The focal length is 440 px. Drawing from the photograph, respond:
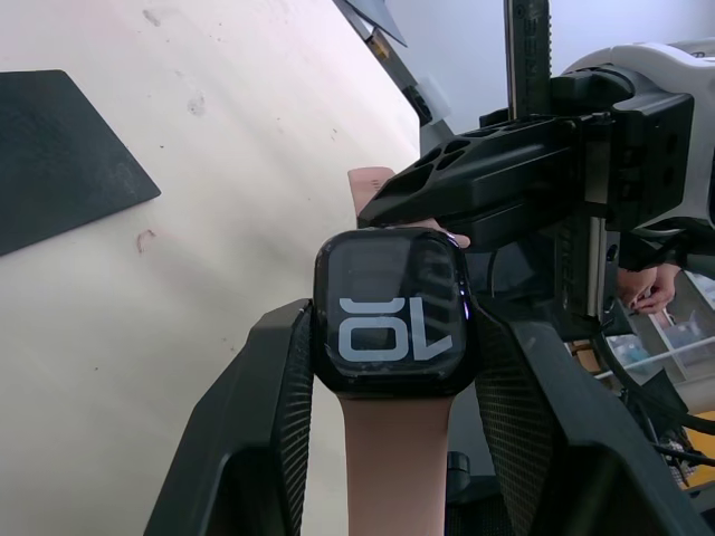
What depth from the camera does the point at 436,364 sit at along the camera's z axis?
8.4 cm

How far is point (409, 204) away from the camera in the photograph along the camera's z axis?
0.109 meters

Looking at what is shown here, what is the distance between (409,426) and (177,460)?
0.047 metres

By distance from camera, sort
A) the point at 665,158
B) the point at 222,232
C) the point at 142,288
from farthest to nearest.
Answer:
the point at 222,232, the point at 142,288, the point at 665,158

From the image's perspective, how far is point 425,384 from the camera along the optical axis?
0.271 ft

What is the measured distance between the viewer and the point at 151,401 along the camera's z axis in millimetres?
144

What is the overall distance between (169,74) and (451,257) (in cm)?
20.7

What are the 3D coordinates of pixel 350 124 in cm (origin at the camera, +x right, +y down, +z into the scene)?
(-0.3, -13.5, 41.1)

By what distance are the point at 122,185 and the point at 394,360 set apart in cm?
14.3

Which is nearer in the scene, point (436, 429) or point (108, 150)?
point (436, 429)

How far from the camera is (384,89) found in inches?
22.51

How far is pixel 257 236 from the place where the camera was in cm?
22.6

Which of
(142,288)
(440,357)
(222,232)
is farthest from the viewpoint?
(222,232)

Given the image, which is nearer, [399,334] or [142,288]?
[399,334]

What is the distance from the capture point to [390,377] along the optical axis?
8.4cm

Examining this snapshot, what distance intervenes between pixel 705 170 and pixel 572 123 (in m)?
0.048

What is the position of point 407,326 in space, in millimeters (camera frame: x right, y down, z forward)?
(11, 12, 88)

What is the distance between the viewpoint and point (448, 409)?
0.293 ft

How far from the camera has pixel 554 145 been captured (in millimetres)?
125

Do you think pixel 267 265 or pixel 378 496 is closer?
pixel 378 496

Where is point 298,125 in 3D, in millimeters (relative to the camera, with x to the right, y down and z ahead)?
(-40, -106, 324)

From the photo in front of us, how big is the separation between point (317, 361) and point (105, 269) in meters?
0.106

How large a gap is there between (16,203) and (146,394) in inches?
2.89
